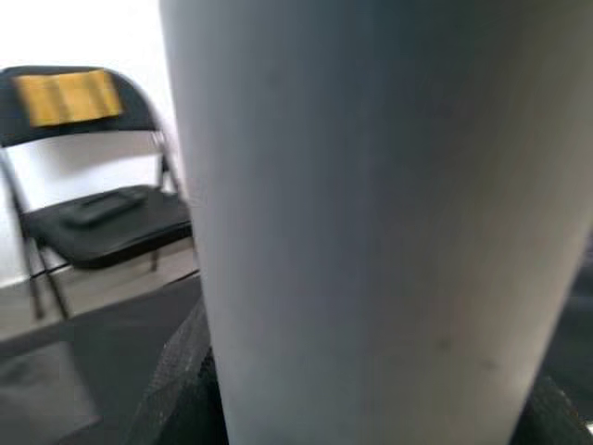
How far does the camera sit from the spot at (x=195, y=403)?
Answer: Depth: 2.4 inches.
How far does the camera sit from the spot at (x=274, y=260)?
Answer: Depth: 2.1 inches.
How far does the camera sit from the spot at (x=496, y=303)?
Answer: Depth: 2.1 inches.
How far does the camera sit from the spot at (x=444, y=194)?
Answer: Depth: 1.8 inches.
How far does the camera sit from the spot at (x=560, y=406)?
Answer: Depth: 2.5 inches.
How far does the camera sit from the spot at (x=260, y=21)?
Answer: Depth: 1.7 inches.
